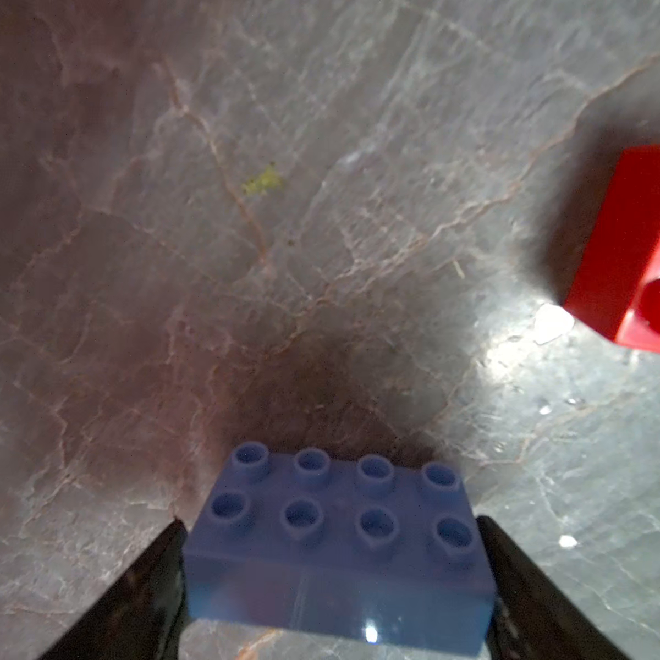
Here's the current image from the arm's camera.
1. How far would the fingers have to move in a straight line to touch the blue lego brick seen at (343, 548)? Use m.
0.019 metres
